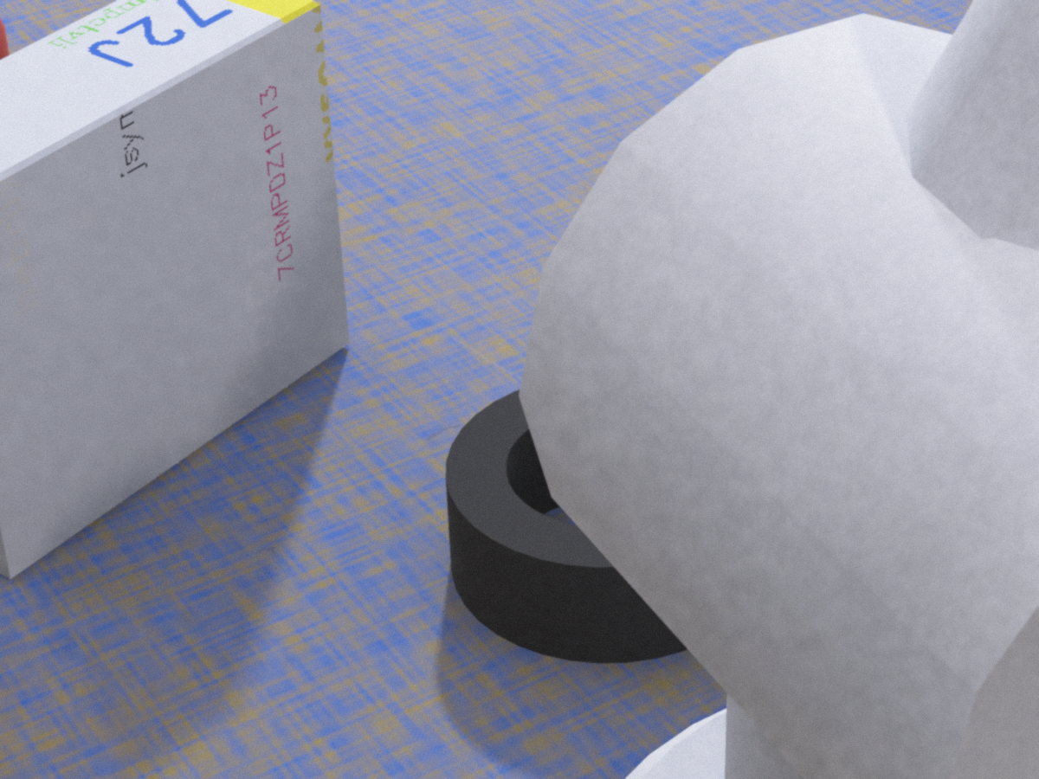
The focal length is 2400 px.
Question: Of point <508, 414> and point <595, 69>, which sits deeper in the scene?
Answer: point <595, 69>

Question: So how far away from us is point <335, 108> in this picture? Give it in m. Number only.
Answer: 0.518

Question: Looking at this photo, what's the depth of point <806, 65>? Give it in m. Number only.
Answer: 0.245

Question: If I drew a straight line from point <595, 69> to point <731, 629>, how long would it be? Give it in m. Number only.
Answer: 0.316

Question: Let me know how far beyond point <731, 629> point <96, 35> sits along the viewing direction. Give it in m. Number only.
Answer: 0.166

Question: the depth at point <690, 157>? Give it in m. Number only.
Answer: 0.241

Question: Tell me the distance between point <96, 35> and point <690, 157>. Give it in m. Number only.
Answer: 0.179

